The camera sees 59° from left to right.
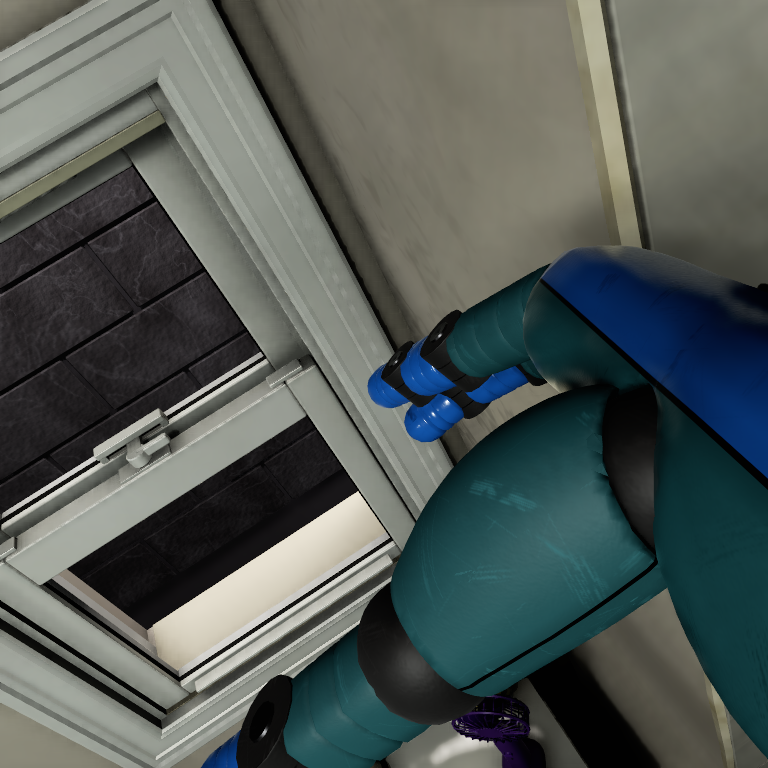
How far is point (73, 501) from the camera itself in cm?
70.2

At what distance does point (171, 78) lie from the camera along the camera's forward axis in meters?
0.50

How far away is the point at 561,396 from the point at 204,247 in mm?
589

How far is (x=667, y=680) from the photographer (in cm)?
56.3

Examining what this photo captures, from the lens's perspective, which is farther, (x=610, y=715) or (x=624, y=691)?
(x=610, y=715)

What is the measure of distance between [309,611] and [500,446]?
0.85 m

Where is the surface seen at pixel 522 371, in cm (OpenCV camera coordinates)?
(3.9, -0.4, 19.1)

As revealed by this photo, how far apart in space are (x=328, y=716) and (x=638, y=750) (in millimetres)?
1170

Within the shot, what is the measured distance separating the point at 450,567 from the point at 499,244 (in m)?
0.26

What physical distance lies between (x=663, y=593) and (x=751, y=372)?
1.315 ft

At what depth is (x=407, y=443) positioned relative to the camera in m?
0.78

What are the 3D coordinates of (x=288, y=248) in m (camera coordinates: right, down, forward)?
(-0.085, -0.121, 0.603)

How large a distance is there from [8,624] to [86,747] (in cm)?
21.6

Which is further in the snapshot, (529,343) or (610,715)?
(610,715)

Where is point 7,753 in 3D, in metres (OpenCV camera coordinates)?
(-0.442, 0.434, 0.792)

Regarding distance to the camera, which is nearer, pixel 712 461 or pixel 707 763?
pixel 712 461

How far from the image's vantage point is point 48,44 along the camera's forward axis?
17.90 inches

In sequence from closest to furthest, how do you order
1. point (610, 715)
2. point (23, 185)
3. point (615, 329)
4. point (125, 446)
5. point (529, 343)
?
point (615, 329), point (529, 343), point (23, 185), point (125, 446), point (610, 715)

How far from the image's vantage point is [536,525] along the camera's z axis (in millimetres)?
83

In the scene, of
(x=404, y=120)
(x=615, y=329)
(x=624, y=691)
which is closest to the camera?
(x=615, y=329)

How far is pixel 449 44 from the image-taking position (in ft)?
0.83

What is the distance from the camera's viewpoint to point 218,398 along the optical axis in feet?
2.36

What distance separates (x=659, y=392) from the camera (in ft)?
0.27
